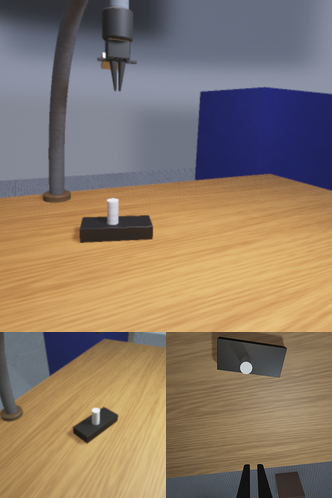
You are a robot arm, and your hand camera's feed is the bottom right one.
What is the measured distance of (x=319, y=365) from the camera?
0.40 meters

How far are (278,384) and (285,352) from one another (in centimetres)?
10.5

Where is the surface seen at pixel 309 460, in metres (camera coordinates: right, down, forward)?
(0.277, 0.208, 0.643)

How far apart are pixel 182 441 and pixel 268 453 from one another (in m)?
0.36

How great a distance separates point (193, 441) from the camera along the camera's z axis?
57.3cm

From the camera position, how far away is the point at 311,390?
0.45 m

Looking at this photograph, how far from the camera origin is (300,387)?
0.44m

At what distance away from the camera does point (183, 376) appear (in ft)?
1.38

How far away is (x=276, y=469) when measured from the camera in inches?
85.56

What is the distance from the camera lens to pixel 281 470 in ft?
7.18

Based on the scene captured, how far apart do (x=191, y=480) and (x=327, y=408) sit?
247.1cm

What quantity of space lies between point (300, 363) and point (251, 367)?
169mm

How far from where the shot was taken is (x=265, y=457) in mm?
632

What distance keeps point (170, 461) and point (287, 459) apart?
0.53m

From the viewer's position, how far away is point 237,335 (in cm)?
36.1

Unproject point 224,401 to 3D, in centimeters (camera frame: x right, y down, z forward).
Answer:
(-8.2, -4.5, 46.9)

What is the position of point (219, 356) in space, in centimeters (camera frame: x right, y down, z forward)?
(-7.5, -14.9, 35.6)
